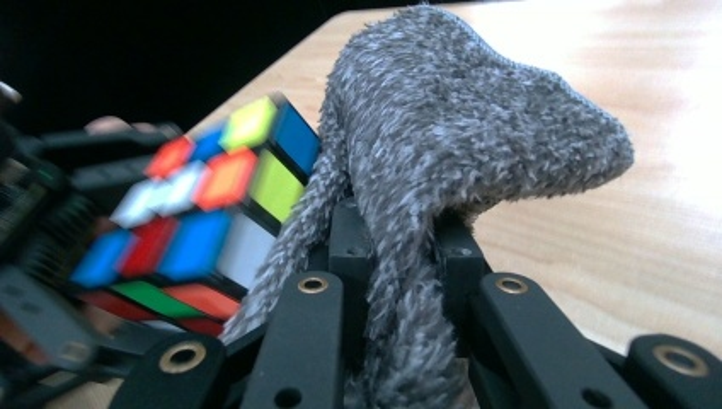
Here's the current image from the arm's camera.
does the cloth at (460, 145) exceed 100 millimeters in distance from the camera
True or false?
false
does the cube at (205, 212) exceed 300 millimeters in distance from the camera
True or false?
false
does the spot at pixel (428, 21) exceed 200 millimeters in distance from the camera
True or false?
false
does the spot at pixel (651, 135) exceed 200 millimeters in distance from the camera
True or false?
true
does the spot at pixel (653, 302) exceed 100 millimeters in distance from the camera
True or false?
true
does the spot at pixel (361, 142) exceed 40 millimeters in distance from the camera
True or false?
true
